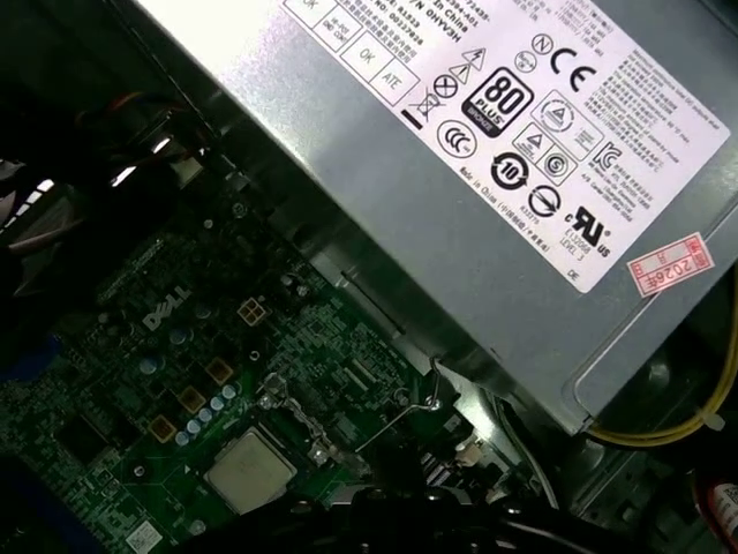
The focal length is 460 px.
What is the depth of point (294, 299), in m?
0.220
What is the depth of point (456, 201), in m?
0.082
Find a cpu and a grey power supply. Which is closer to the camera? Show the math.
Cpu: pixel (251, 471), depth ≈ 20.8 cm
Grey power supply: pixel (483, 173), depth ≈ 8.2 cm
Compare the depths: 8.2 < 20.8
Closer to the camera: grey power supply
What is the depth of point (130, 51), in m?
0.139
